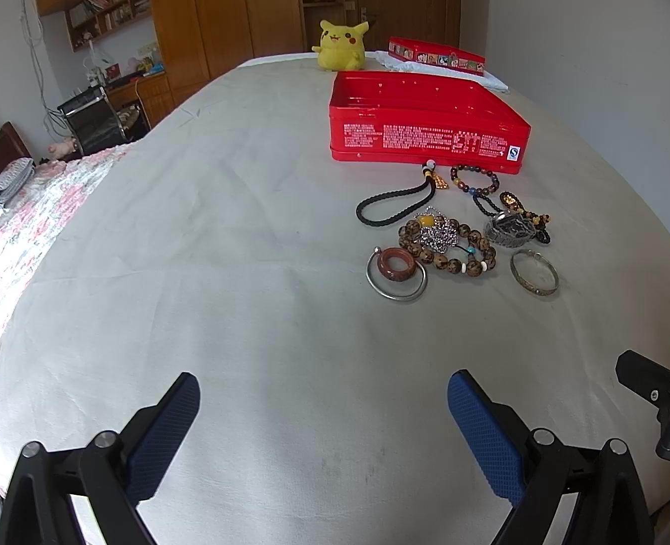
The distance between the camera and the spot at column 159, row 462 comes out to 0.065 meters.
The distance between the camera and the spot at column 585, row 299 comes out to 0.204 meters.
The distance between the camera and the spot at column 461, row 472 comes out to 0.132 meters.
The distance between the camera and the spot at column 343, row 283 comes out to 0.223 meters.
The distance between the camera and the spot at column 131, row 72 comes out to 2.078 meters.
